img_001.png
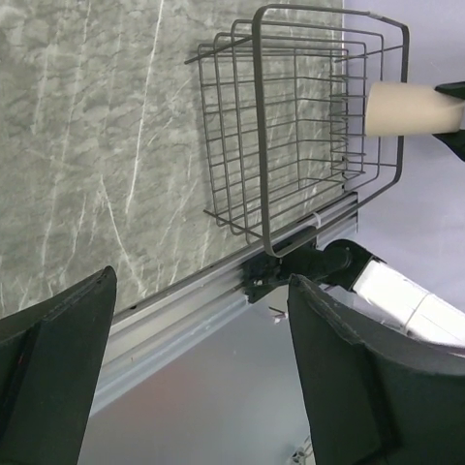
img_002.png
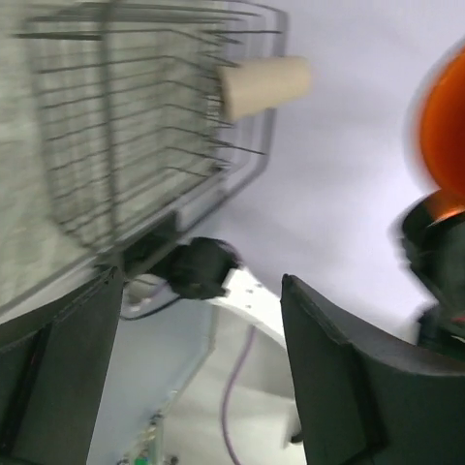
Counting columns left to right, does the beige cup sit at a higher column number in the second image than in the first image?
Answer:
no
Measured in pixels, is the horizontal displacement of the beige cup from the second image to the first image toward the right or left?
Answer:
right
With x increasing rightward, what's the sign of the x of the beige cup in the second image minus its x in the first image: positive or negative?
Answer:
negative
